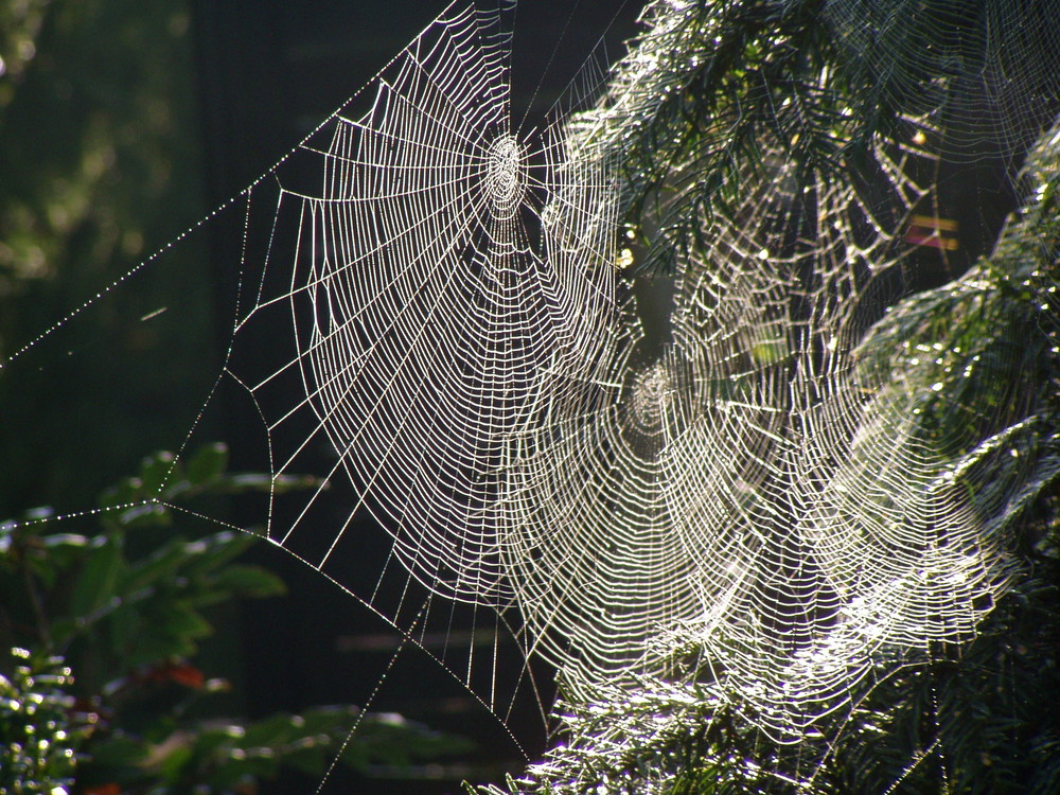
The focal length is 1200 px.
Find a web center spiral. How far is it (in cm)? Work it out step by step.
Position in the image: (505, 176)
Opposite edges: (504, 218), (506, 135)
Span in the image = sqrt((506 - 504)^2 + (218 - 135)^2) = 83 px
True span ≈ 4.2 cm
Distance from the camera = focal length * true span / span in the image = 1200 * 4.2 / 83 = 60.7 cm
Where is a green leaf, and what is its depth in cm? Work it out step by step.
Position in the image: (98, 577)
Opposite edges: (77, 618), (116, 536)
Span in the image = sqrt((116 - 77)^2 + (618 - 536)^2) = 91 px
True span ≈ 4.7 cm
Distance from the camera = focal length * true span / span in the image = 1200 * 4.7 / 91 = 62.0 cm
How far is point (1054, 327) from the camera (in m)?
0.421
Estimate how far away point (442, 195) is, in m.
0.600
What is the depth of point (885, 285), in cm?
54.9
